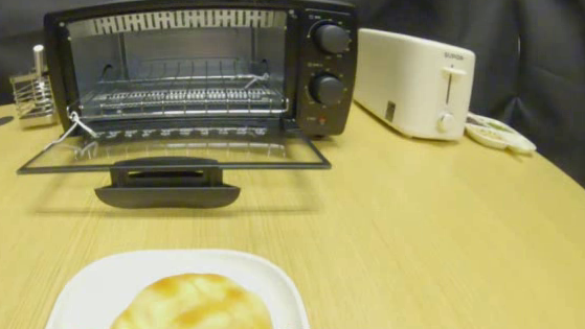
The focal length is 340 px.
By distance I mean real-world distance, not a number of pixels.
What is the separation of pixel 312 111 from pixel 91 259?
11.06 inches

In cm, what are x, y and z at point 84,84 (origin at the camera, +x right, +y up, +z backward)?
(-22.9, 11.7, -33.4)

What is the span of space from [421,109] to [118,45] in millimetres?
448

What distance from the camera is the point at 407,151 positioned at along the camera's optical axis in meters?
0.424

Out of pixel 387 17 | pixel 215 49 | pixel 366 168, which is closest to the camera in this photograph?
pixel 366 168

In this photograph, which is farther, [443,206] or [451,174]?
[451,174]

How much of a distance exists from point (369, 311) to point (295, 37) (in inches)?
11.56

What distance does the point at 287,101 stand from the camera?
0.375 meters

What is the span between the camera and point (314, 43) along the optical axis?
33.9 cm

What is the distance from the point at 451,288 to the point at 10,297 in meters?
0.292

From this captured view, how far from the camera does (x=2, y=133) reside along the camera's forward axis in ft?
1.296

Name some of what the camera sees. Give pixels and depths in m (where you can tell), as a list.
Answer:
- small wire holder [32, 95]
- coiled cord [498, 135]
- white square plate [92, 300]: 0.149 m
- white toaster [414, 84]: 0.432 m
- black toaster oven [202, 66]: 0.520 m

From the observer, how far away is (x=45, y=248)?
0.617 feet

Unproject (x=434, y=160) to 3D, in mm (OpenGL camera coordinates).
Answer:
(184, 12, -413)

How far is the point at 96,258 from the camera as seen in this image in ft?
0.617

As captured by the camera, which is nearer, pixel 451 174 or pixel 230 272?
pixel 230 272

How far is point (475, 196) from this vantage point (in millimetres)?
340

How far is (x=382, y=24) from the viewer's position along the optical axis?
2.466 ft
